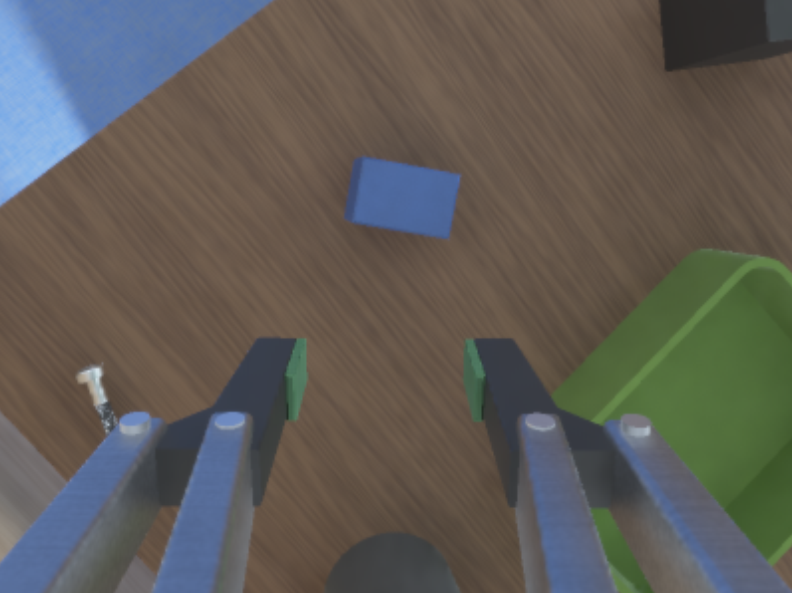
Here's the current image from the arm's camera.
The gap between the jaw tips and the bolt at 98,395 is about 0.27 meters.
Lining my fingers up with the bin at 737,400 takes a sideways move of 0.23 meters to the right.
In the gripper's forward direction, the gap from the tips to the block at 400,197 measures 0.20 meters.
The fingertips would draw level with the box at 777,4 after a forward move of 0.20 meters.
